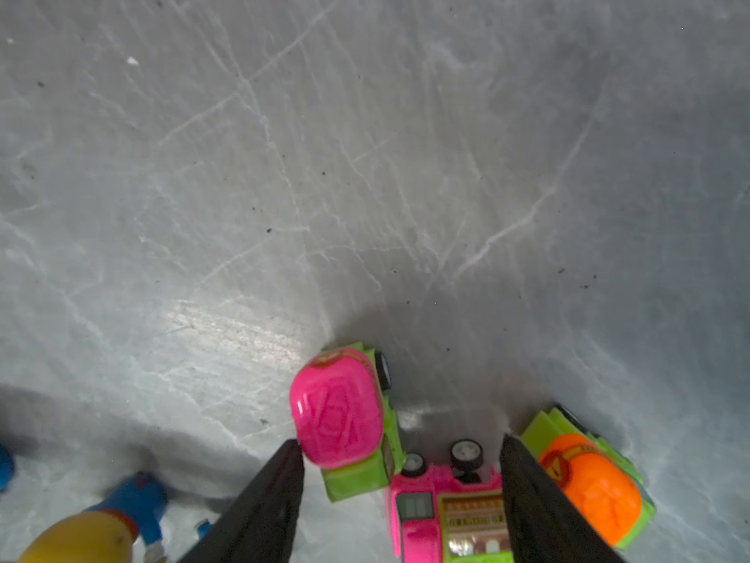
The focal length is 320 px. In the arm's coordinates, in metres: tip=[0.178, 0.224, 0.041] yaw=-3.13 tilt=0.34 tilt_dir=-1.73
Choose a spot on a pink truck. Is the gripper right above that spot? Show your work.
Pink truck: at (445, 519)
Where the gripper would land: (400, 413)
Error right in the picture ≈ 0.014 m
Error up in the picture ≈ -0.025 m
Picture right, in the arm's axes = (cos(yaw), sin(yaw)) = (cos(-3.13), sin(-3.13)) = (-1.000, -0.012)
Picture up, in the arm's axes = (-sin(yaw), cos(yaw)) = (0.012, -1.000)
Move = error right * picture right + error up * picture up = 0.014 * (-1.000, -0.012) + (-0.025) * (0.012, -1.000) = (-0.014, 0.025) m
Goal = tip + move = (0.178, 0.224) + (-0.014, 0.025) = (0.164, 0.249) m
Distance to move = sqrt((-0.014)^2 + 0.025^2) = 0.029 m
Lined up (within 0.02 m)? 0.029 >= 0.02, so no
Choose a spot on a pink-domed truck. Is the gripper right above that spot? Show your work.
Pink-domed truck: at (342, 420)
Where the gripper would land: (400, 413)
Error right in the picture ≈ -0.019 m
Error up in the picture ≈ 0.011 m, after correcting for the viewing angle (in raw pixels, the point is below the landing spot)
Picture right, in the arm's axes = (cos(yaw), sin(yaw)) = (cos(-3.13), sin(-3.13)) = (-1.000, -0.012)
Picture up, in the arm's axes = (-sin(yaw), cos(yaw)) = (0.012, -1.000)
Move = error right * picture right + error up * picture up = -0.019 * (-1.000, -0.012) + 0.011 * (0.012, -1.000) = (0.019, -0.011) m
Goal = tip + move = (0.178, 0.224) + (0.019, -0.011) = (0.197, 0.213) m
Distance to move = sqrt(0.019^2 + (-0.011)^2) = 0.022 m
Lined up (within 0.02 m)? 0.022 >= 0.02, so no
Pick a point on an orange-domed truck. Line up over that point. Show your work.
Orange-domed truck: at (596, 490)
Where the gripper would land: (400, 413)
Error right in the picture ≈ 0.060 m
Error up in the picture ≈ -0.012 m
Picture right, in the arm's axes = (cos(yaw), sin(yaw)) = (cos(-3.13), sin(-3.13)) = (-1.000, -0.012)
Picture up, in the arm's axes = (-sin(yaw), cos(yaw)) = (0.012, -1.000)
Move = error right * picture right + error up * picture up = 0.060 * (-1.000, -0.012) + (-0.012) * (0.012, -1.000) = (-0.060, 0.011) m
Goal = tip + move = (0.178, 0.224) + (-0.060, 0.011) = (0.118, 0.235) m
Distance to move = sqrt((-0.060)^2 + 0.011^2) = 0.061 m
Lined up to begin with (within 0.02 m)? 0.061 >= 0.02, so no
